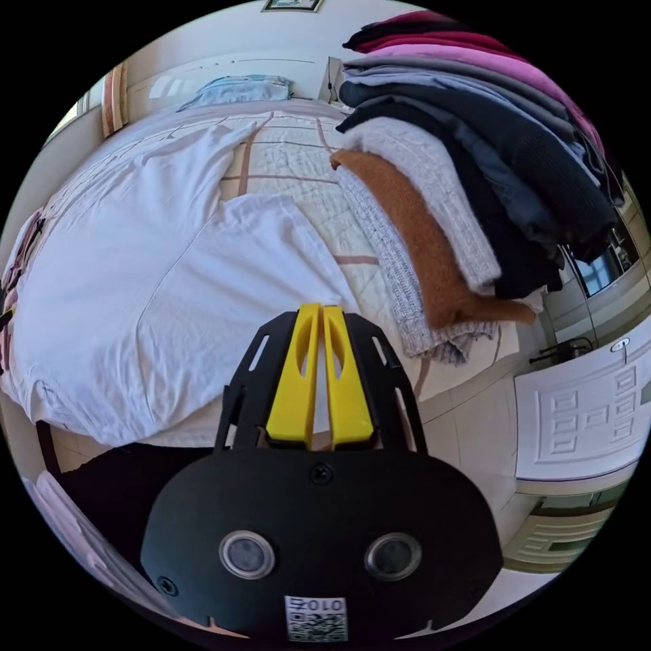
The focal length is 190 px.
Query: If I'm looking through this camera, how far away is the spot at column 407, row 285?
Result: Roughly 168 millimetres.
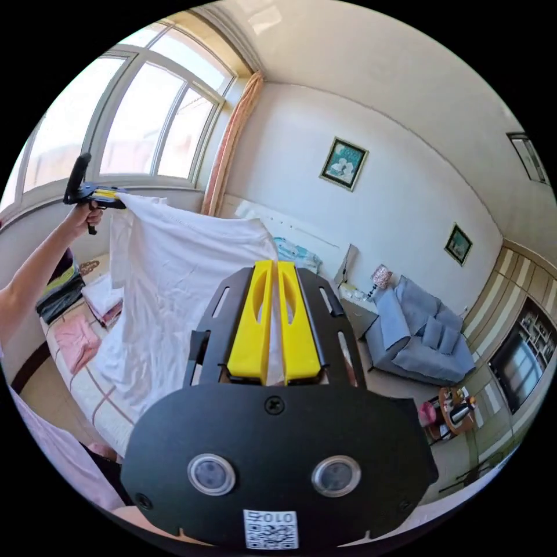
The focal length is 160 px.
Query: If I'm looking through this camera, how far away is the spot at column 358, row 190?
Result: Roughly 1698 millimetres.
